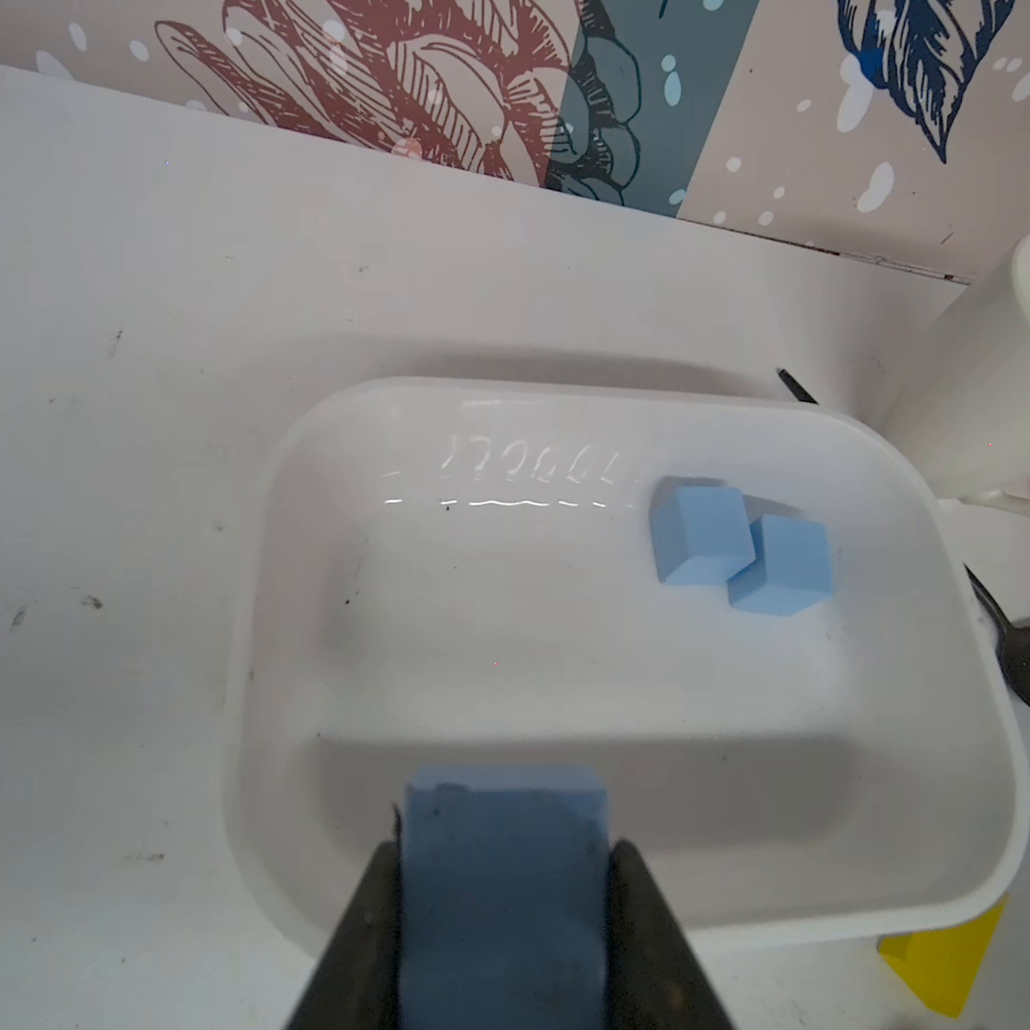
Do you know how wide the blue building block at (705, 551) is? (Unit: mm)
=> 38 mm
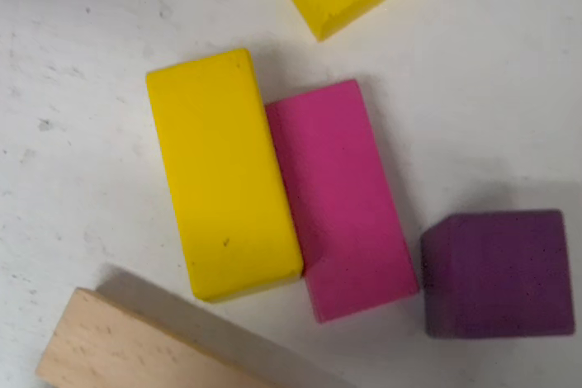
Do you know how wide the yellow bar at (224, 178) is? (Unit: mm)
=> 28 mm
